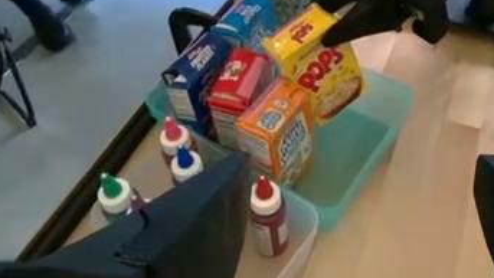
Query: Verify: TCP axis passes within 5 cm of the blue box at (x=245, y=25).
[a] Yes
[b] No
Result: b
Query: How far forward, along the gripper's axis, is the yellow cereal box at (x=321, y=66) from the tips of the jaws?
[a] 61 cm
[b] 36 cm
Result: b
Query: Robot, how far forward along the tool axis is the blue box at (x=245, y=25) from your fingertips?
[a] 41 cm
[b] 80 cm
Result: a
Query: Which way should I jog the tool to line it up with the orange box at (x=277, y=121), left or right?
[a] left
[b] right
Result: a
Query: I need to line up with the red box at (x=245, y=78). How far sideways?
[a] 8 cm left
[b] 8 cm right
Result: a
Query: Along the approach direction, how far is the orange box at (x=277, y=121) past the fingertips?
[a] 17 cm
[b] 51 cm
[c] 30 cm
[d] 90 cm
Result: c
Query: How far does the hand have to reach forward to get level with the red box at (x=245, y=78)?
[a] 132 cm
[b] 67 cm
[c] 34 cm
[d] 260 cm
Result: c
